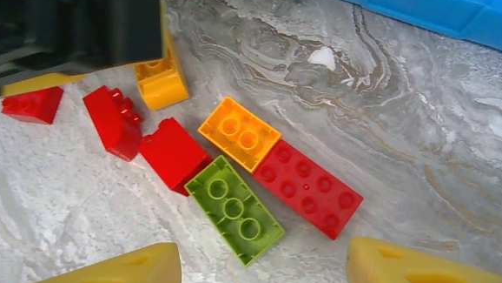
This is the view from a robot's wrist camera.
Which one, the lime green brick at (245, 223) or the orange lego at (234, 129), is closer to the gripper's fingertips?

The lime green brick.

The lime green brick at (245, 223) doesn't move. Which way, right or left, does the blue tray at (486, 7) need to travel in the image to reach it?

Left.

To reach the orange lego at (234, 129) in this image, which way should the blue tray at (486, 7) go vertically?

Down.

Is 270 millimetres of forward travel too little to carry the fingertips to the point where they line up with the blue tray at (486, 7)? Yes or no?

No.

